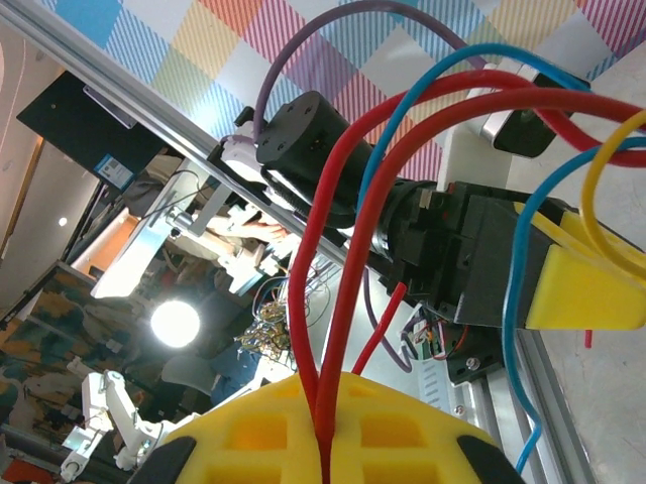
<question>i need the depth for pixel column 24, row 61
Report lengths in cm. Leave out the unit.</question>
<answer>272.1</answer>
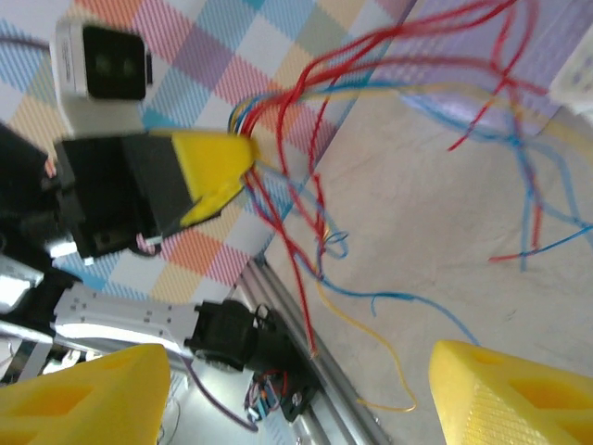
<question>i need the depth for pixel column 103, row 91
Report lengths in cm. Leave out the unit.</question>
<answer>20.6</answer>
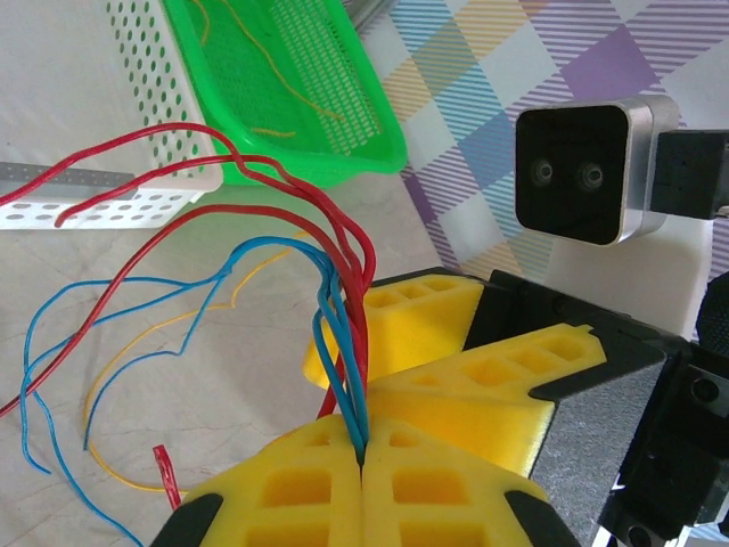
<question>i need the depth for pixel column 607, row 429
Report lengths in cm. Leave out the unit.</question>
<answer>9.9</answer>
